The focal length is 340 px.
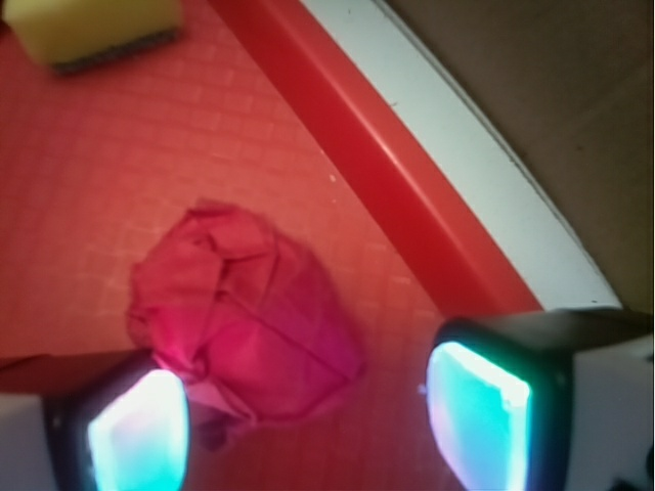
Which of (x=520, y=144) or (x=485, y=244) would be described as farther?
(x=520, y=144)

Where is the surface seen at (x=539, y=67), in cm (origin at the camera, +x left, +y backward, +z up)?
(-6.8, -9.3, 5.4)

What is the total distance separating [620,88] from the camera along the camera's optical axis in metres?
0.08

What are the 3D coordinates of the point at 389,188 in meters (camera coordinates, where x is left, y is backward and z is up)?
(-0.021, -0.091, 0.017)

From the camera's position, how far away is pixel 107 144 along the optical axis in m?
0.10

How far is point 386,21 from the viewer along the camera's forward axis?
12.3 centimetres

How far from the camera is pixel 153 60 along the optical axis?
0.342 feet

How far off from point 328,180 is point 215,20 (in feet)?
0.23

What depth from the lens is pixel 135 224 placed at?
9.3 cm

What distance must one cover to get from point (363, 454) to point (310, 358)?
2.9 centimetres

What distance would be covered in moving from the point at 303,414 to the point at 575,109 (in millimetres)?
114

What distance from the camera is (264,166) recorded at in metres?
0.10

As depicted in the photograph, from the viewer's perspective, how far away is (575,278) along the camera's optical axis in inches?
4.27

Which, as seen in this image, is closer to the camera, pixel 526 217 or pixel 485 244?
pixel 485 244

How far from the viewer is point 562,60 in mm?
87

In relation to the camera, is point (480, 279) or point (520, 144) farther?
point (520, 144)

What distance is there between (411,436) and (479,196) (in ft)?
0.25

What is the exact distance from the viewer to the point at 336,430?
0.09 metres

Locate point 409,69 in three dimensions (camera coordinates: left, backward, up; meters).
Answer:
(-0.036, -0.119, 0.066)

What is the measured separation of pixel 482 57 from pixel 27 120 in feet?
0.48

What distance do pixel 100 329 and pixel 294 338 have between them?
0.05 m
